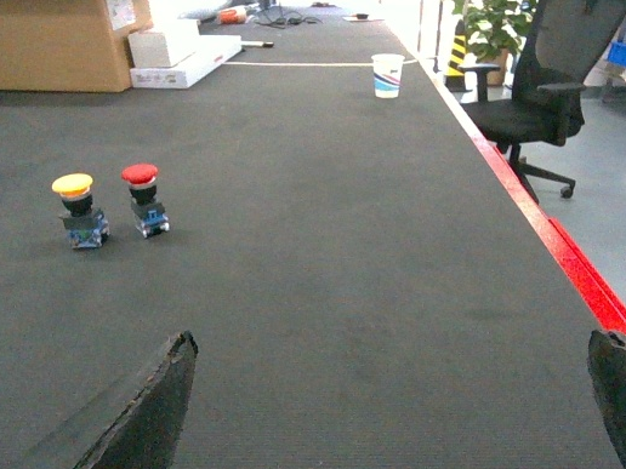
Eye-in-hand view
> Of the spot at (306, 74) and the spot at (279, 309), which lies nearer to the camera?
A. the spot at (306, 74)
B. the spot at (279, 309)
B
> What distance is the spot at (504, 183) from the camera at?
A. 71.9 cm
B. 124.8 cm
A
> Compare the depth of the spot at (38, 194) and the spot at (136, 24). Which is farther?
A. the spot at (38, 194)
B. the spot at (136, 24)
B
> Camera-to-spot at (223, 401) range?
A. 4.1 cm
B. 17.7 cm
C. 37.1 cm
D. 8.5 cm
C
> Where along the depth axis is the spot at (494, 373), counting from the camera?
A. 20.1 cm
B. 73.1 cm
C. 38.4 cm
C
